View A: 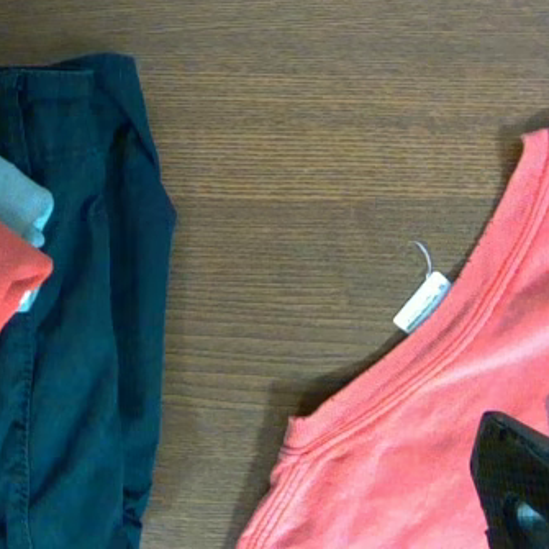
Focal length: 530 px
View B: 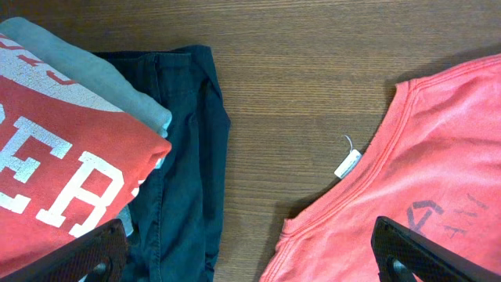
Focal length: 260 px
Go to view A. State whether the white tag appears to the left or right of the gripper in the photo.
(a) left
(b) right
b
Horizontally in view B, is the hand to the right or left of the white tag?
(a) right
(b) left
b
